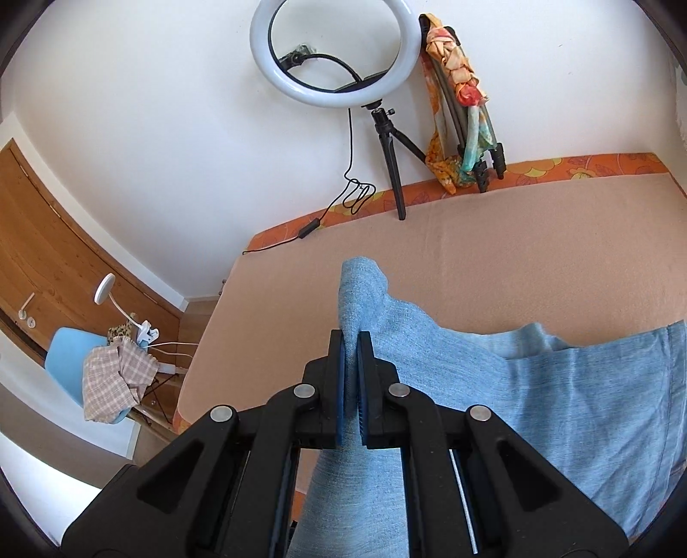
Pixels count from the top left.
Give me the range from the camera to the point at 140,153. I need it in millimeters. Return JSON. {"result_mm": 610}
Calculate the distance from the point at 431,297 to the point at 140,153. I need it in millimeters. Return JSON. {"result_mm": 940}
From the camera, how far is the point at 178,203? I need it in millimeters. Return JSON. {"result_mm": 785}
